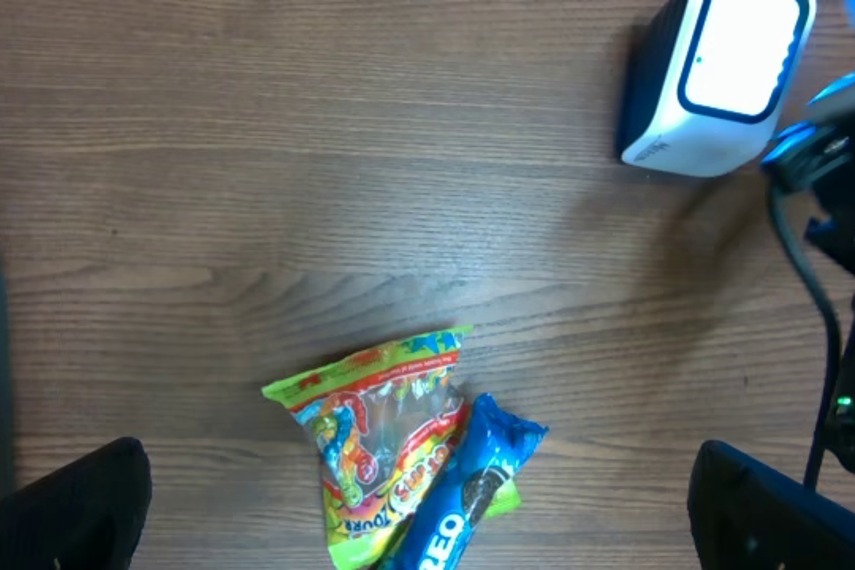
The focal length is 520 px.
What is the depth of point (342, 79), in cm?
38.9
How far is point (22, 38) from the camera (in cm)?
36.6
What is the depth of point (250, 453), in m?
0.374
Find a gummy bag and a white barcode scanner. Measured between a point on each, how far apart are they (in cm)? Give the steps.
Gummy bag: pixel (376, 406), depth ≈ 32.9 cm
White barcode scanner: pixel (714, 57), depth ≈ 34.0 cm
Difference across the image ≈ 32.1 cm
Depth difference = 34.0 − 32.9 = 1.1 cm
Total distance = √(difference across the image² + depth difference²) = √(32.1² + 1.1²) = 32.1 cm
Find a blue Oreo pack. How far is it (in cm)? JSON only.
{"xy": [496, 450], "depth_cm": 33.7}
